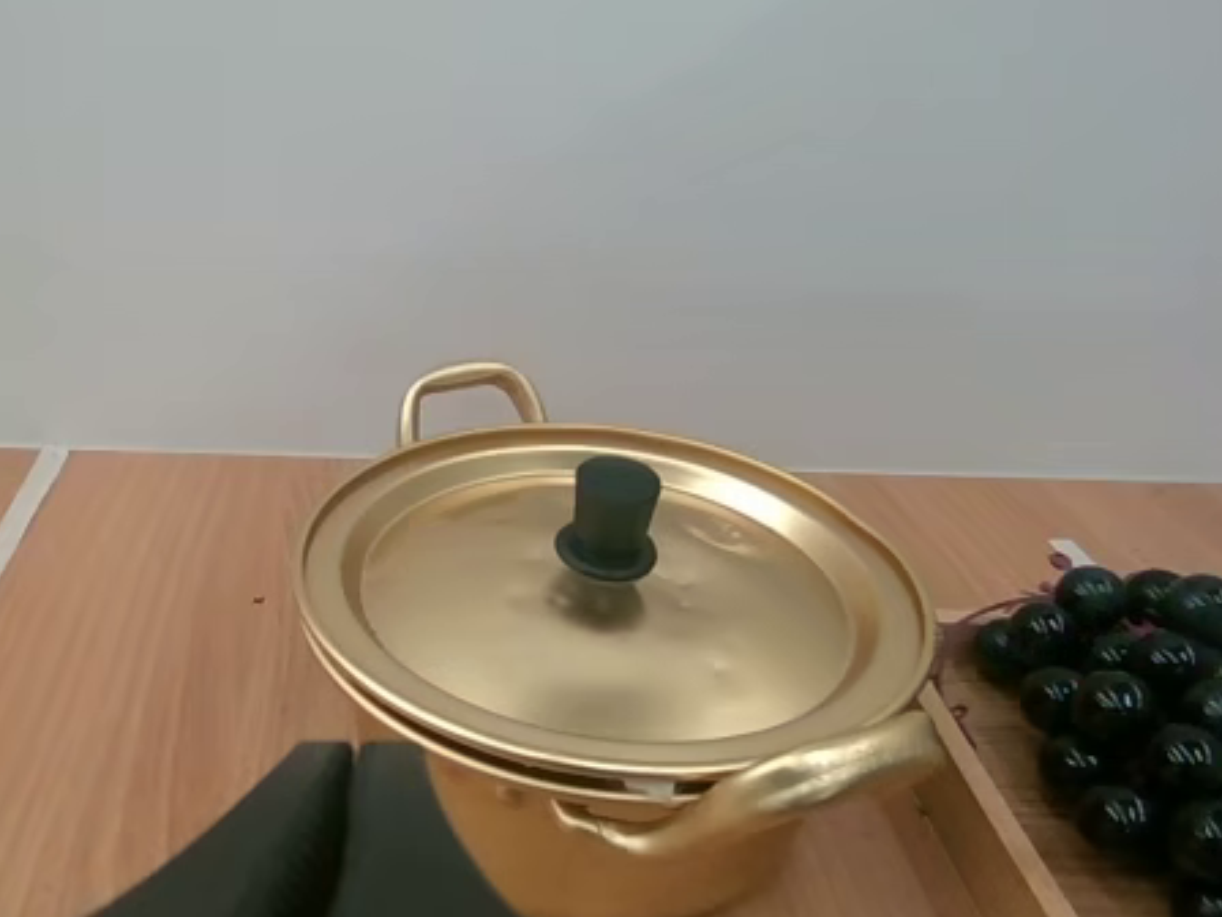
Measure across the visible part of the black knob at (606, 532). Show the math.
Physical span ≈ 3.4 cm
Opposite edges: (603, 582), (612, 457)
Span in the image = √((612 − 603)² + (582 − 457)²) = 125 px
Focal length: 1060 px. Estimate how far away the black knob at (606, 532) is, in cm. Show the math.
Distance from the camera = focal length × physical span ÷ span in the image = 1060 × 3.4 ÷ 125 = 28.8 cm
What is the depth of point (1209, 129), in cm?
43.6
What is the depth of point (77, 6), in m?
0.40
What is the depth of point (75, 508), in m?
0.45
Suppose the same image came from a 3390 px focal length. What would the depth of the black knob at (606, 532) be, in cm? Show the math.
Distance from the camera = focal length × physical span ÷ span in the image = 3390 × 3.4 ÷ 125 = 92.2 cm
